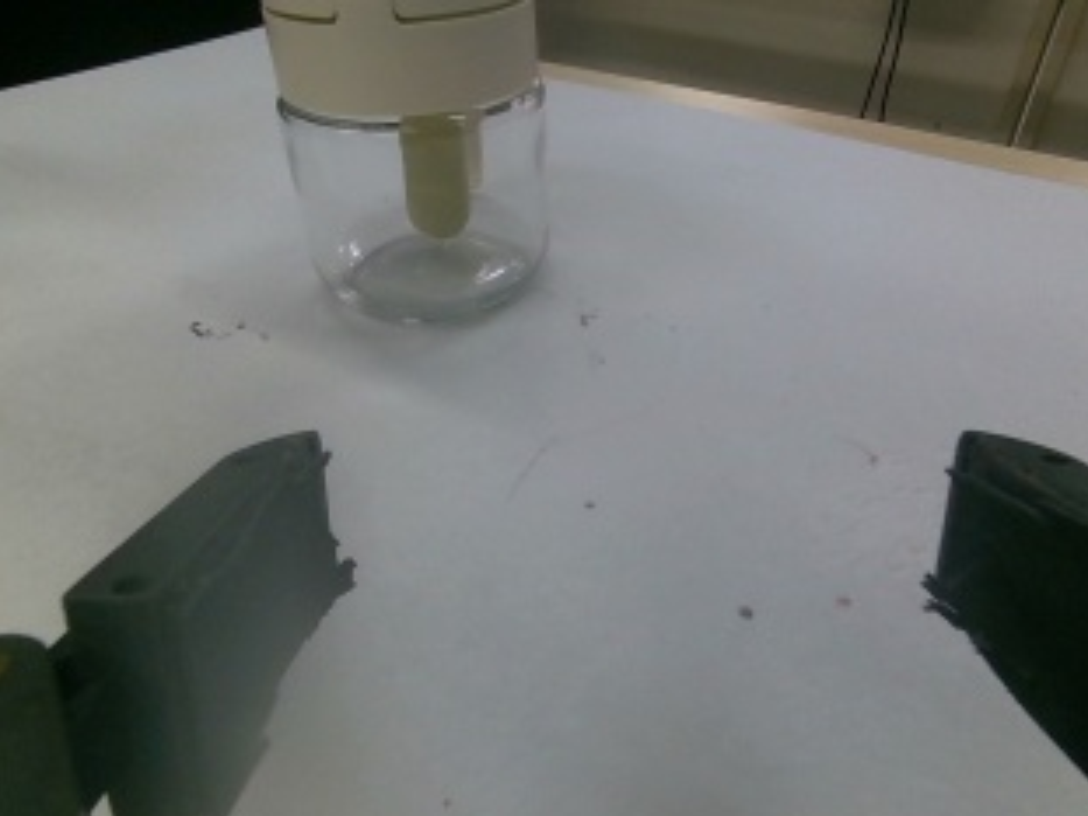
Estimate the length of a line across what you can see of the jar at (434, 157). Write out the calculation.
Physical span ≈ 7.6 cm
Opposite edges: (292, 162), (540, 155)
Apparent span = sqrt((540 - 292)^2 + (162 - 155)^2) = 248 px
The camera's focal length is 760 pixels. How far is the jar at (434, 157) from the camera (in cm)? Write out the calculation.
Distance from the camera = focal length * physical span / apparent span = 760 * 7.6 / 248 = 23.3 cm
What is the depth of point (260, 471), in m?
0.083
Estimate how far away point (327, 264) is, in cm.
25.0
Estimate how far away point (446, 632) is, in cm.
16.3
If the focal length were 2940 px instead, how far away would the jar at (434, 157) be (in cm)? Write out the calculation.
Distance from the camera = focal length * physical span / apparent span = 2940 * 7.6 / 248 = 90.1 cm
